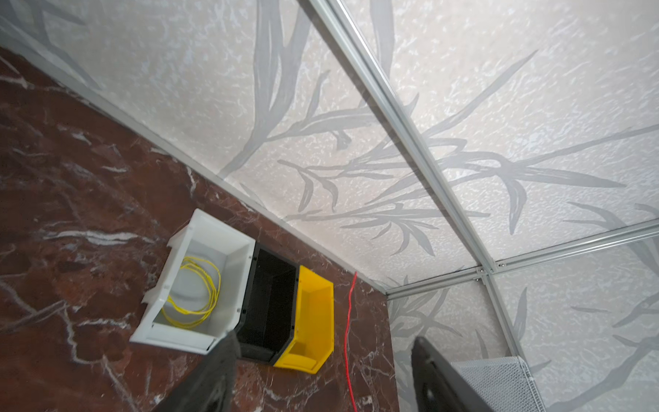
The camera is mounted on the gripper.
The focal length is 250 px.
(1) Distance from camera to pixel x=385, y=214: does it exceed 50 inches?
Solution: No
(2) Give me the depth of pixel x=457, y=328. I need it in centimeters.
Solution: 85.8
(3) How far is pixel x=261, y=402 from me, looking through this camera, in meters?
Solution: 0.443
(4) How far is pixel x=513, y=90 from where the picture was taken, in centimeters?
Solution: 43.4
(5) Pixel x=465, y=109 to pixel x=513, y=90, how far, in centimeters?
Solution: 7.4
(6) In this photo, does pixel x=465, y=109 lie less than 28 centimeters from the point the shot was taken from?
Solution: No
